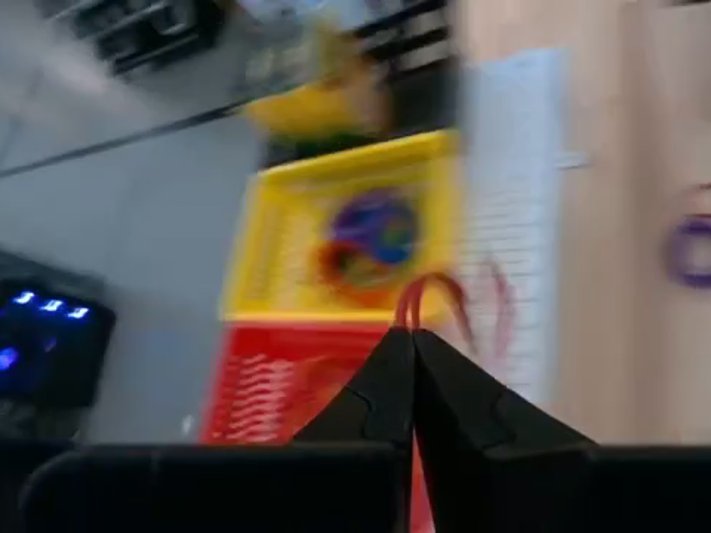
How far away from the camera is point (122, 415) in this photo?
2.041 meters

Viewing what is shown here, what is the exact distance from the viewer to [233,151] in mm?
2250

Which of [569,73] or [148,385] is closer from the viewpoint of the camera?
[569,73]

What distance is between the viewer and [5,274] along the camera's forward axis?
2151 mm

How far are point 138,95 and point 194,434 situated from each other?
7.246 ft

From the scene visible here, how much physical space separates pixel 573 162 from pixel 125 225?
8.507 feet

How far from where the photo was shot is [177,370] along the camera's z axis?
1.938m

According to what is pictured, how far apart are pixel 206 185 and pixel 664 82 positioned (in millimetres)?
2119

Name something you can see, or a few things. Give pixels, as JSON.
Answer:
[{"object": "thin red rubber band", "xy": [431, 293]}]

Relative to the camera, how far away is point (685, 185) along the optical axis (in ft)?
1.218

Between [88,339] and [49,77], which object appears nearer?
[88,339]

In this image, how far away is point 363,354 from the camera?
0.295m

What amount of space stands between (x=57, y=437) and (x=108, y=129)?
1.870 metres

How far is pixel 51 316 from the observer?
2.180 m

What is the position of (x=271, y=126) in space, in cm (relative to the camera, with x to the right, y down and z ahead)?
(-5.8, -9.8, 33.9)

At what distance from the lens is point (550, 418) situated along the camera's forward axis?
0.211 ft

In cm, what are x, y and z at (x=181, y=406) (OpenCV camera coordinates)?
(-66.8, 53.8, 185.1)

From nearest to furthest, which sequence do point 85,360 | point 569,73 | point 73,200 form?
point 569,73 < point 85,360 < point 73,200
